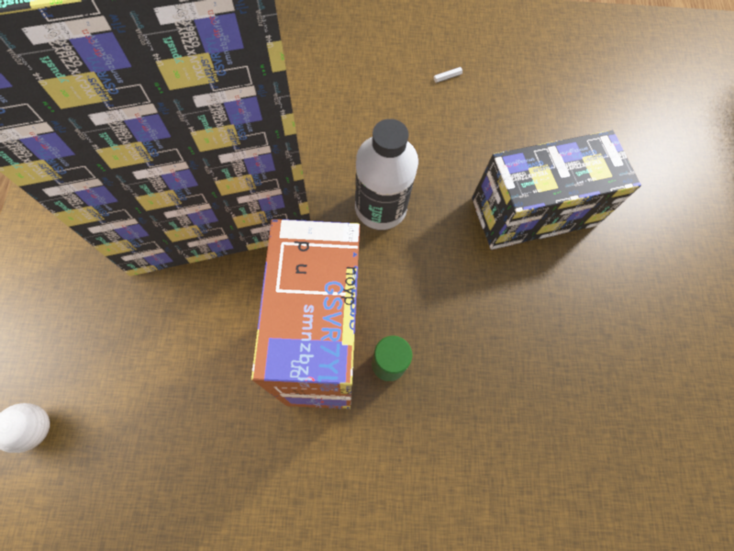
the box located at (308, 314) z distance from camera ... 290 millimeters
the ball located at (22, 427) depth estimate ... 384 millimeters
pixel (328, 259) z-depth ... 303 millimeters
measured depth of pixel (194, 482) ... 407 millimeters
